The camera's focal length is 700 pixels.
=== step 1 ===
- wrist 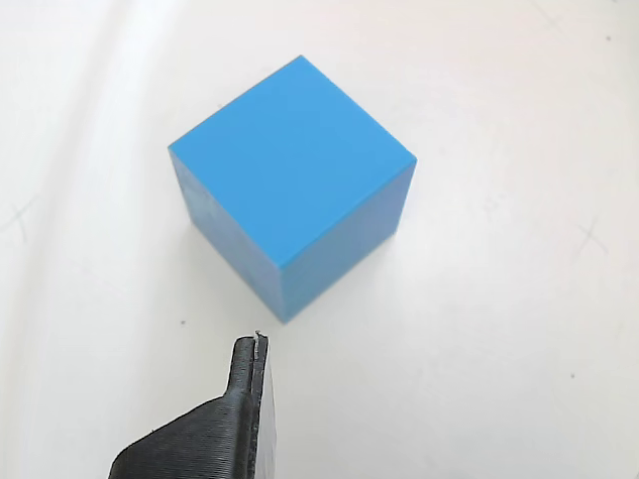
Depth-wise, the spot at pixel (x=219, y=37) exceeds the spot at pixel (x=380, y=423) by 5.8 cm.
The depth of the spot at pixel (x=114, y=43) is 27.4 cm.
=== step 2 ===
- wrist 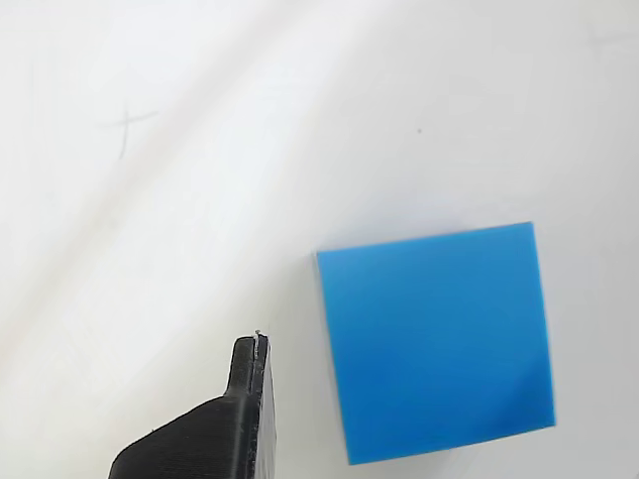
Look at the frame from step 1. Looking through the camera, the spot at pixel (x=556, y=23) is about 29.4 cm away.
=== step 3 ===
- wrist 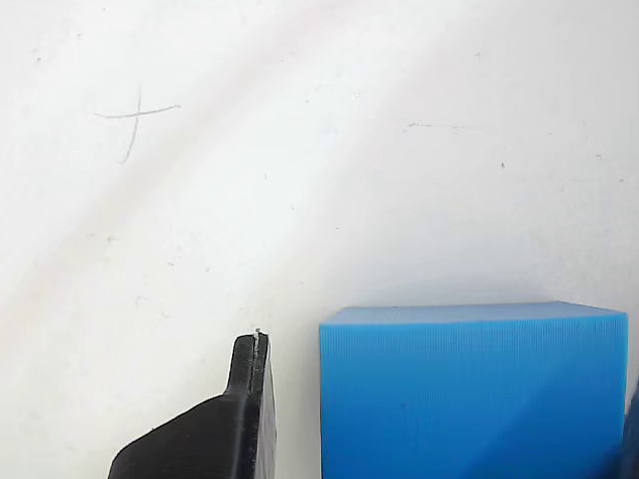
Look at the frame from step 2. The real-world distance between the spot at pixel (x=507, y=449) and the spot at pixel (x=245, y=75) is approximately 15.2 cm.
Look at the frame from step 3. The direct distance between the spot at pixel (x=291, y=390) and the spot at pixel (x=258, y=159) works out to 5.8 cm.
